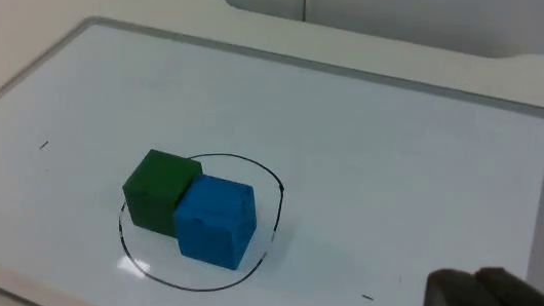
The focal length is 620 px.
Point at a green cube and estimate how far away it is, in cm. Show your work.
Position in the image: (161, 186)
Opposite edges: (142, 227), (173, 155)
Size in pixels = √((173 - 142)² + (227 - 155)²) = 78 px
Actual size ≈ 6.6 cm
Depth = focal length · actual size / size in pixels = 620 · 6.6 / 78 = 52.5 cm
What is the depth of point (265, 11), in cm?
85.1
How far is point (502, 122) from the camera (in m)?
0.614
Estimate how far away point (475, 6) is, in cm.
71.1
